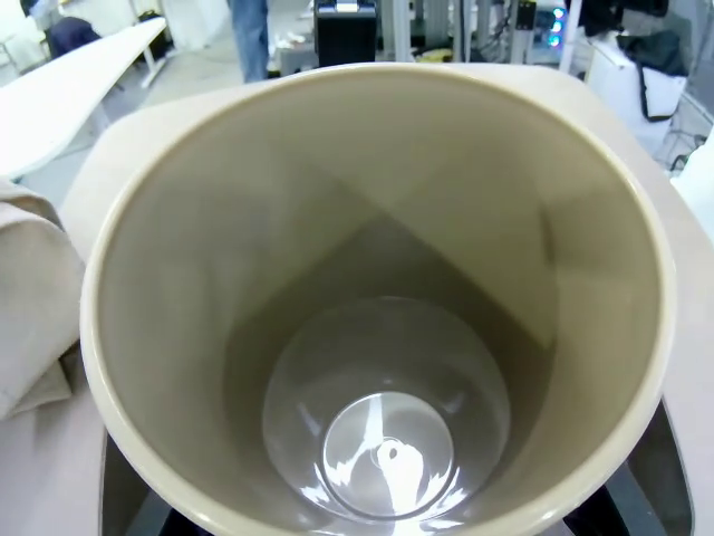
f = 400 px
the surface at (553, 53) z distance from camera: 2.3 metres
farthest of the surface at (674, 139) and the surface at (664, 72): the surface at (674, 139)
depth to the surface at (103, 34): 2.8 metres
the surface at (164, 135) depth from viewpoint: 0.4 metres
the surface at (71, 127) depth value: 0.5 metres
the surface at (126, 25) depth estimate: 2.7 metres
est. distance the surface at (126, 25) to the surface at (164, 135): 3.7 metres
